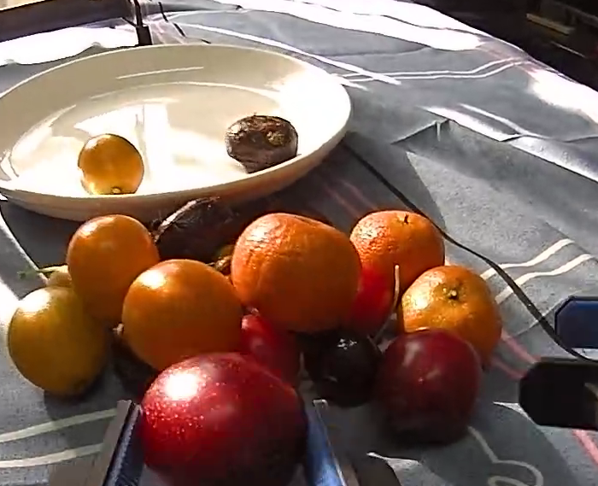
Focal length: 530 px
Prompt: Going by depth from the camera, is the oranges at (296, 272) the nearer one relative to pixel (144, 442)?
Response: No

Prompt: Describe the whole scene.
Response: A pile of round fruit in orange, yellow, red and dark purple sits on a grey-blue cloth with pale and pink lines. Behind it is a white plate holding a small orange-yellow fruit and a dark, wrinkled round item. Bright sunlight falls across the cloth, and parts of a gripper show at the bottom of the view.

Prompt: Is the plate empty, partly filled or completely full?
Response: Partly filled

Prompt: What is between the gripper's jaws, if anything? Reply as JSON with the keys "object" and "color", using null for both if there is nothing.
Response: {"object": "round fruit", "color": "red"}

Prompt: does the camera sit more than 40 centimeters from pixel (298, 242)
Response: No

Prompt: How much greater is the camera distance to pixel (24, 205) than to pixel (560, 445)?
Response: 8 centimeters

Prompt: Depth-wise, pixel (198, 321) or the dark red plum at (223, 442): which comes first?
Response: The dark red plum at (223, 442)

